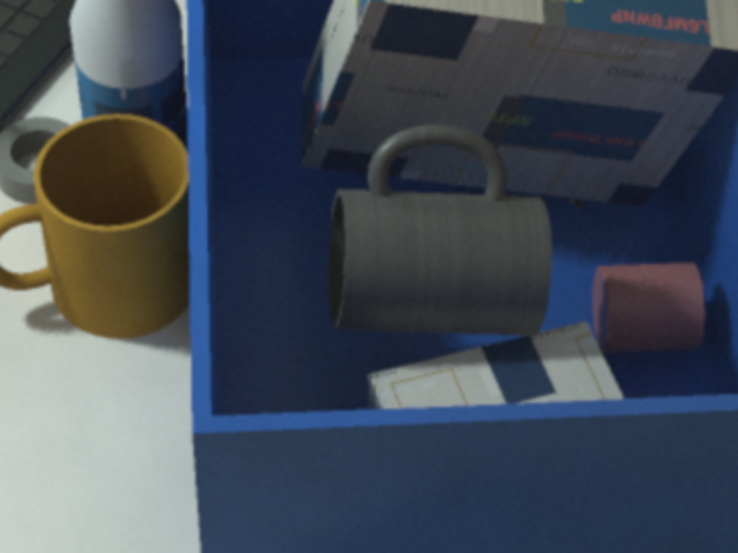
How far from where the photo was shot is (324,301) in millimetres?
1084

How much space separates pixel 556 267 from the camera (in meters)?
1.105

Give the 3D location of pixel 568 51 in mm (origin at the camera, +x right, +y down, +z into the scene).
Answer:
(103, -116, 980)

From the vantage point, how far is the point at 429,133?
950 millimetres

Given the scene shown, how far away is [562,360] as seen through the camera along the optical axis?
974 millimetres

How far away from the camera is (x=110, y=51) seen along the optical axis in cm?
100.9

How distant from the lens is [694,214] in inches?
44.20

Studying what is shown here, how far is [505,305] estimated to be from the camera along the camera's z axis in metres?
0.952

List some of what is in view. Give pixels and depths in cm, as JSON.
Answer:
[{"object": "mug", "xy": [106, 261], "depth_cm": 101.3}]

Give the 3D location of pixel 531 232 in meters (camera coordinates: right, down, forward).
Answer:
(0.081, -0.022, 0.951)

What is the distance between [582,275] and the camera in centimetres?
110.2
